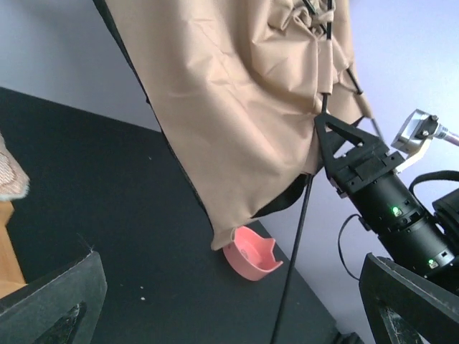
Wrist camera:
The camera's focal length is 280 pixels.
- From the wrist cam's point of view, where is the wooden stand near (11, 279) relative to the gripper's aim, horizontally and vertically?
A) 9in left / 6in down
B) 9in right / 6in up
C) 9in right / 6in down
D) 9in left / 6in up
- A) 9in left / 6in down
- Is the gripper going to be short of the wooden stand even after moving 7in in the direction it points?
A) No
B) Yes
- A) No
